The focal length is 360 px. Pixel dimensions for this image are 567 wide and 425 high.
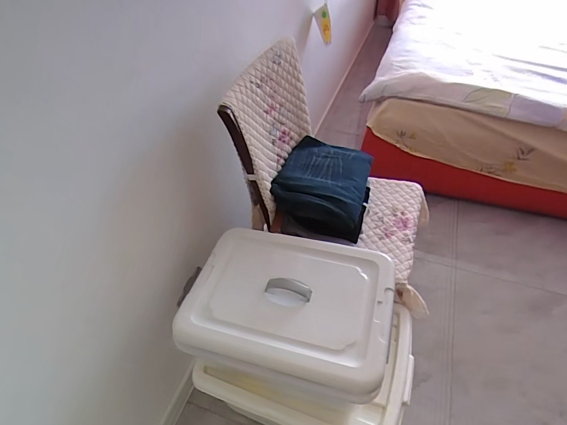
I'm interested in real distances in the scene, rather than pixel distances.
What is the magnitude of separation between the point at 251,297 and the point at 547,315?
1154mm

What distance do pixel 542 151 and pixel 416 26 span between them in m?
0.849

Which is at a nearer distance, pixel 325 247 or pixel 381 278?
pixel 381 278

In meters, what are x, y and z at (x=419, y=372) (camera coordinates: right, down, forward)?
(0.446, 0.523, 1.165)

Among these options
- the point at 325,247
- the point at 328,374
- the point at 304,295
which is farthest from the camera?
the point at 325,247

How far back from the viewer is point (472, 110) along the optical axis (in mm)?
1358

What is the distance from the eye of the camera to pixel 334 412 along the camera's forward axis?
797mm

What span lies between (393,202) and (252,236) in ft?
1.611

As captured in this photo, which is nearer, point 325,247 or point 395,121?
point 325,247

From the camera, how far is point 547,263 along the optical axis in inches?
56.57

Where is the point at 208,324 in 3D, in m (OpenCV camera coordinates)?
(-0.152, 0.228, 0.725)

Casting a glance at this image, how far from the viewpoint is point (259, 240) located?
2.864 ft

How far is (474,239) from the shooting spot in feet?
5.079

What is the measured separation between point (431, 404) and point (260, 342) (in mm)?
751

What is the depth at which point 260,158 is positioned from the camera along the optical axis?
0.867 meters

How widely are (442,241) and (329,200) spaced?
0.891m

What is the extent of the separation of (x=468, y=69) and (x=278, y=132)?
100.0cm

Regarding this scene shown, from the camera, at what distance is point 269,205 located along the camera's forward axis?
0.928 meters

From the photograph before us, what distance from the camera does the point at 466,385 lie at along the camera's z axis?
1.140 m

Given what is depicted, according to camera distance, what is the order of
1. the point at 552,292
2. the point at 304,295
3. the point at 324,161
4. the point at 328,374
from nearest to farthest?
the point at 328,374 → the point at 304,295 → the point at 324,161 → the point at 552,292

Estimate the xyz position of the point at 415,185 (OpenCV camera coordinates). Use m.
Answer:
(0.425, -0.087, 1.149)

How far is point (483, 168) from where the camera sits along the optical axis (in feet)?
4.789
